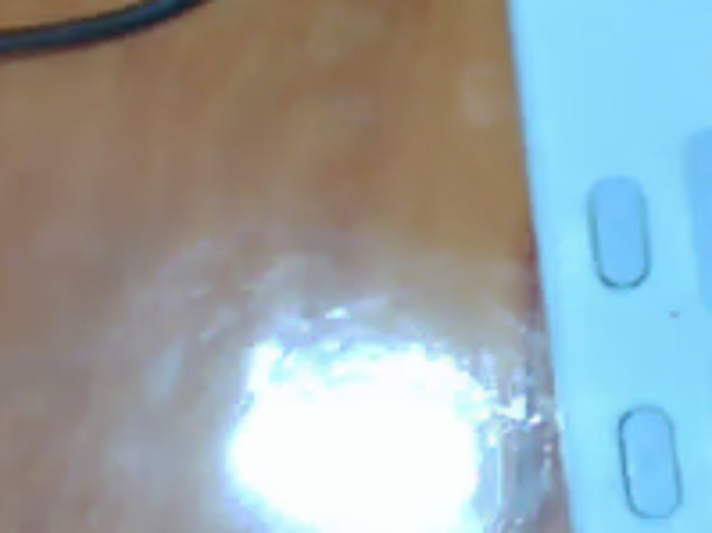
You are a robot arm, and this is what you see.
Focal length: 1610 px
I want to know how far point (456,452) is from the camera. 32.8 cm
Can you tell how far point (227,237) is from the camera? 34.1 cm
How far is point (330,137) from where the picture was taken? 34.0 cm
